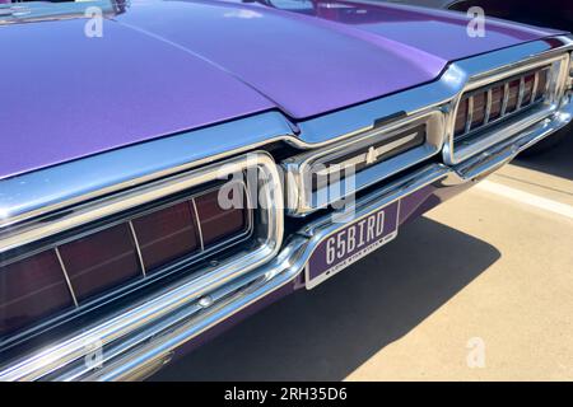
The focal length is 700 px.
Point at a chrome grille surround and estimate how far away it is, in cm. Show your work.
Pixel: (372, 169)
Endpoints: (287, 193), (443, 124)
Size in pixels = √((443 − 287)² + (193 − 124)²) = 171 px
True size ≈ 39.4 cm
Distance = focal length × true size ÷ size in pixels = 700 × 39.4 ÷ 171 = 161.3 cm
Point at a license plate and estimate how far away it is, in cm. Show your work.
Pixel: (352, 244)
Endpoints: (306, 276), (399, 210)
Size in pixels = √((399 − 306)² + (276 − 210)²) = 114 px
True size ≈ 27.5 cm
Distance = focal length × true size ÷ size in pixels = 700 × 27.5 ÷ 114 = 168.9 cm
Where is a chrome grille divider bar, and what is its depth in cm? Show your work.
Pixel: (66, 275)
Endpoints: (55, 247), (77, 307)
Size in pixels = √((77 − 55)² + (307 − 247)²) = 64 px
True size ≈ 11.8 cm
Distance = focal length × true size ÷ size in pixels = 700 × 11.8 ÷ 64 = 129.1 cm
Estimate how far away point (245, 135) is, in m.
1.400
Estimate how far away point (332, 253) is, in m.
1.645
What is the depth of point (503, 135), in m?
2.054
